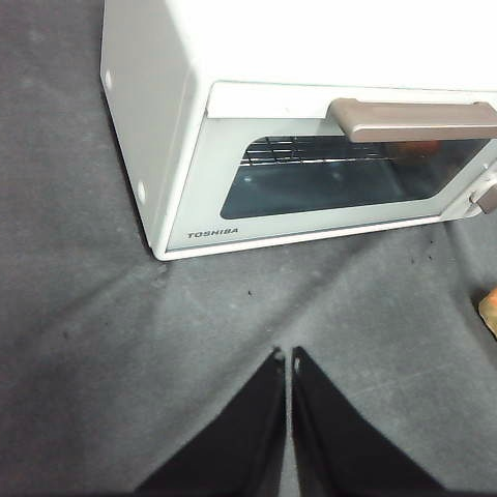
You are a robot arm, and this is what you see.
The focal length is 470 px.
1. Relative to my fingertips, how far to the side is the handle?
A. 8 cm left B. 8 cm right
B
2. What's the distance to the handle from the camera position?
A. 293 cm B. 135 cm C. 62 cm D. 29 cm
D
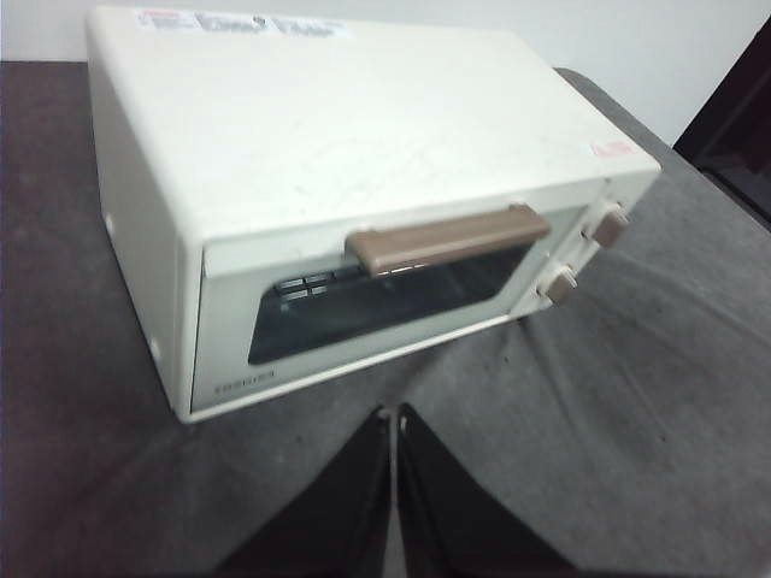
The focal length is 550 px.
3. Relative to my fingertips, how far to the side is the oven seen at (362, 157)? A rough figure will do.
2 cm left.
4. What's the distance to the oven seen at (362, 157) from the camera position?
A. 147 cm B. 14 cm C. 68 cm D. 31 cm
D
